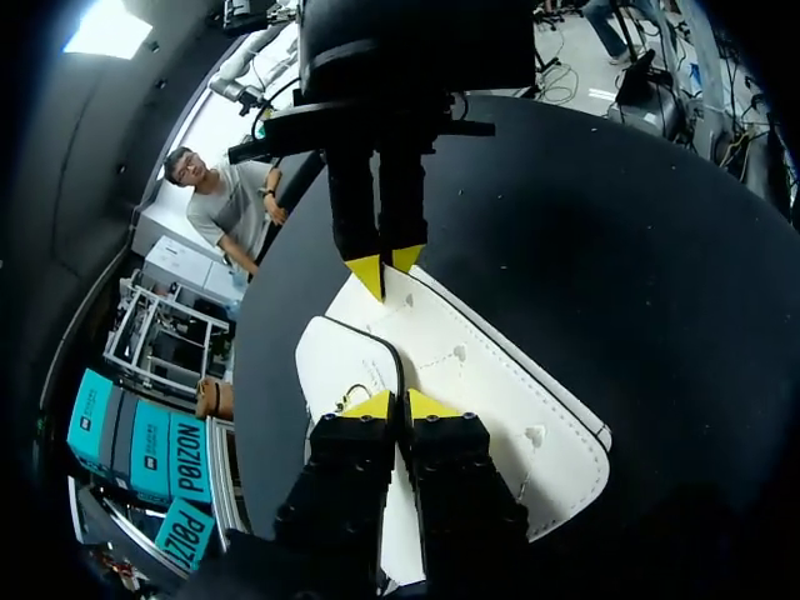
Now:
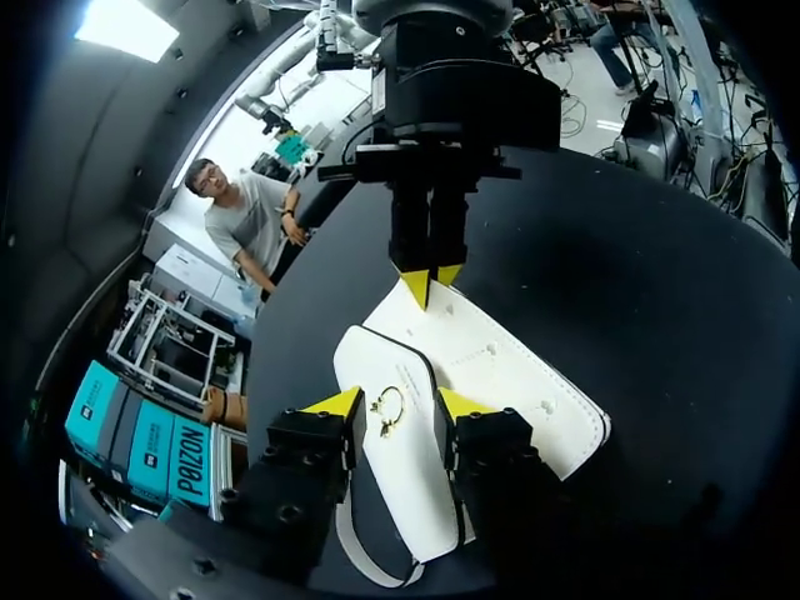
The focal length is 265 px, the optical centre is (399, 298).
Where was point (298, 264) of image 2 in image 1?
[274, 248]
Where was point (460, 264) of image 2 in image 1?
[421, 244]
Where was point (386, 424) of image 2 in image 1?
hidden
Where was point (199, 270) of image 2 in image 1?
[188, 259]
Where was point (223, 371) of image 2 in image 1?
[219, 359]
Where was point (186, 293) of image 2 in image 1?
[177, 284]
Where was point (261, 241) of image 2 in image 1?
[245, 225]
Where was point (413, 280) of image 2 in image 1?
[361, 268]
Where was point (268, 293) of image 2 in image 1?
[252, 277]
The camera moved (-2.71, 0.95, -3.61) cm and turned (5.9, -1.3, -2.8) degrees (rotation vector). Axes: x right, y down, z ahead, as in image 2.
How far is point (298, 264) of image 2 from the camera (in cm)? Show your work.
Same point in image 1: (274, 248)
Lens distortion: too large to triangulate
Depth ≈ 66.7 cm
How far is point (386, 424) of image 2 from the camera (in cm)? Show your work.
Same point in image 1: hidden, so can't triangulate
Depth ≈ 16.2 cm
